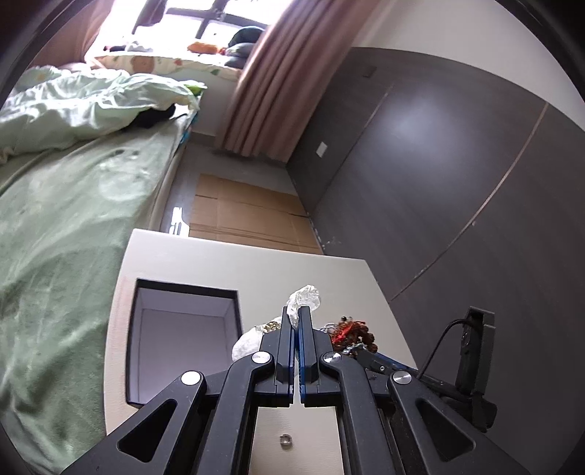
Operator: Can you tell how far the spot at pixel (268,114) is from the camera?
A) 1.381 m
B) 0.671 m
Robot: A) 1.381 m
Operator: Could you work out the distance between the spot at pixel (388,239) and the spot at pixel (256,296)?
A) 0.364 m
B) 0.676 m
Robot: B) 0.676 m
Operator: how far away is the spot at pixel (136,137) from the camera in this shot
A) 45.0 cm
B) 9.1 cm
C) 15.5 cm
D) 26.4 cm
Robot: A) 45.0 cm
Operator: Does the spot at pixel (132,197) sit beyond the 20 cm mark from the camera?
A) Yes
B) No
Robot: A) Yes
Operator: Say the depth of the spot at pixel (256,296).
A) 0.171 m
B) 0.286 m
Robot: B) 0.286 m
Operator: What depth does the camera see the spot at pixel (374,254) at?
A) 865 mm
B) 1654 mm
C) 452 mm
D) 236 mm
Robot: A) 865 mm
